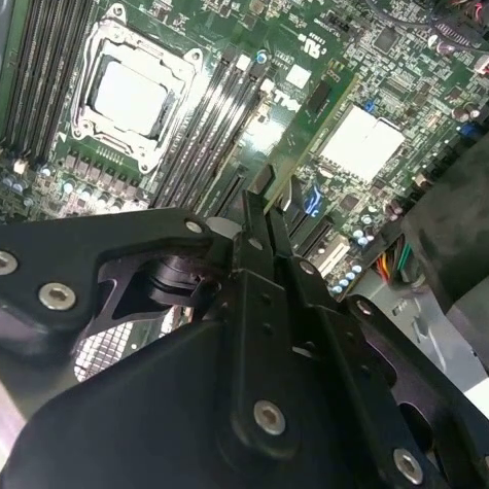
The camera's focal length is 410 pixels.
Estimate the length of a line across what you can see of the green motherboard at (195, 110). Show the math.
True size ≈ 31.7 cm
Edge pixels: (2, 71), (432, 159)
Apparent size = √((432 - 2)² + (159 - 71)²) = 439 px
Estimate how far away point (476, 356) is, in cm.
22.3
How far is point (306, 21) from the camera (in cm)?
25.5
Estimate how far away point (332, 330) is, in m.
0.09
